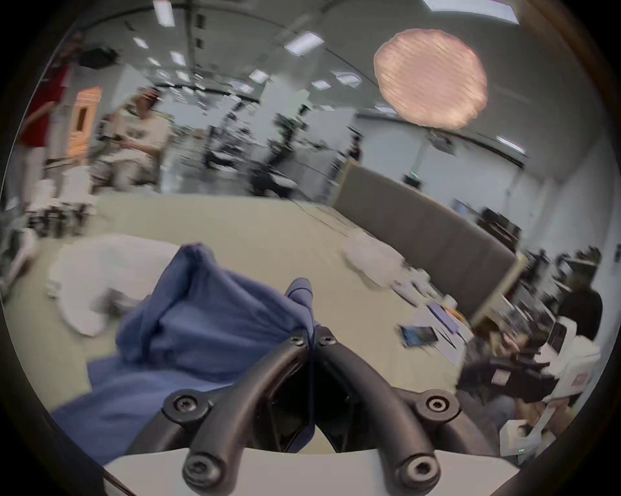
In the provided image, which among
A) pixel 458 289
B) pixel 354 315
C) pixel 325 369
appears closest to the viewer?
pixel 325 369

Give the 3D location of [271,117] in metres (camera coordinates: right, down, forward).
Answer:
(-1.171, -3.937, 4.500)

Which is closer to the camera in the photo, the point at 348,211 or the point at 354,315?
the point at 354,315

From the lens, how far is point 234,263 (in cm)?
44.4

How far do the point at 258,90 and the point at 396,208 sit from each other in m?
6.97

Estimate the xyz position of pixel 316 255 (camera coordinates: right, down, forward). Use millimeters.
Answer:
(19, 26, 624)

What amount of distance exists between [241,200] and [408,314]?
0.86 m

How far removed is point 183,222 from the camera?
0.51 m

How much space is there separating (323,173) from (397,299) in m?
2.67

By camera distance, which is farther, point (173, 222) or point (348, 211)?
point (348, 211)

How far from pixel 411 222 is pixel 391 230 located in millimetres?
120

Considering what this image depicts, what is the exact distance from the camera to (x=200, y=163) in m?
3.43

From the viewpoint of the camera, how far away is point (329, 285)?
50.3 cm

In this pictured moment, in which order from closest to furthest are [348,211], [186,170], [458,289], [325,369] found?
1. [325,369]
2. [458,289]
3. [348,211]
4. [186,170]

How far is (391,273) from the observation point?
2.057 feet

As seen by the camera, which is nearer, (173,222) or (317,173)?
(173,222)

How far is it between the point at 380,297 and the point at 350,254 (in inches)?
7.33

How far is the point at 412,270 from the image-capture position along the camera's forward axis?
71.1 centimetres

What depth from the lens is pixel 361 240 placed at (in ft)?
2.20

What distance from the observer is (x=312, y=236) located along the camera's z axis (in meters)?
0.74

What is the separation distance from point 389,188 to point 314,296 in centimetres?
76.9

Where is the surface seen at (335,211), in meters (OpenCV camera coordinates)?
(0.163, -0.247, 1.209)

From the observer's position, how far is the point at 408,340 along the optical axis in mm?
391
